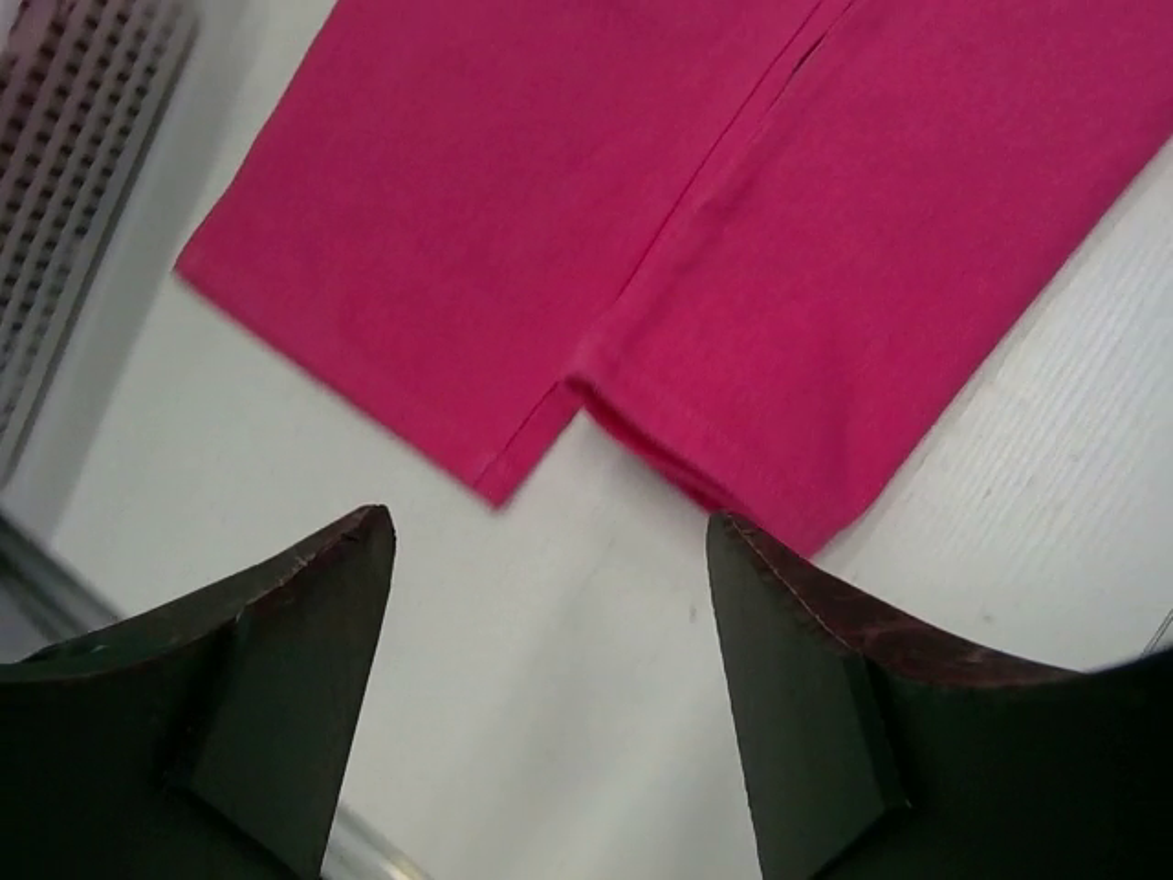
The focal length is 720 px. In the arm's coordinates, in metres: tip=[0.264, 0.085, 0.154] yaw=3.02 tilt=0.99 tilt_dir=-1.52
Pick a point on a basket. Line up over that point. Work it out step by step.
Basket: pixel (74, 165)
Going straight down, the gripper lands at: (655, 516)
Error right in the image ≈ -0.254 m
Error up in the image ≈ 0.155 m
Image right, in the arm's axes = (cos(yaw), sin(yaw)) = (cos(3.02), sin(3.02)) = (-0.993, 0.121)
Image up, in the arm's axes = (-sin(yaw), cos(yaw)) = (-0.121, -0.993)
Move = error right × image right + error up × image up = -0.254 × (-0.993, 0.121) + 0.155 × (-0.121, -0.993) = (0.233, -0.185) m
New position = tip + move = (0.264, 0.085) + (0.233, -0.185) = (0.497, -0.100) m
Distance to move = √(0.233² + (-0.185)²) = 0.298 m
Lined up already (within 0.02 m)? 0.298 ≥ 0.02, so no
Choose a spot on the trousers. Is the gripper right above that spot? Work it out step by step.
Trousers: pixel (644, 204)
Going straight down, the gripper lands at: (655, 516)
Error right in the image ≈ -0.003 m
Error up in the image ≈ 0.128 m
Image right, in the arm's axes = (cos(yaw), sin(yaw)) = (cos(3.02), sin(3.02)) = (-0.993, 0.121)
Image up, in the arm's axes = (-sin(yaw), cos(yaw)) = (-0.121, -0.993)
Move = error right × image right + error up × image up = -0.003 × (-0.993, 0.121) + 0.128 × (-0.121, -0.993) = (-0.013, -0.127) m
New position = tip + move = (0.264, 0.085) + (-0.013, -0.127) = (0.251, -0.042) m
Distance to move = √((-0.013)² + (-0.127)²) = 0.128 m
Lined up (within 0.02 m)? 0.128 ≥ 0.02, so no
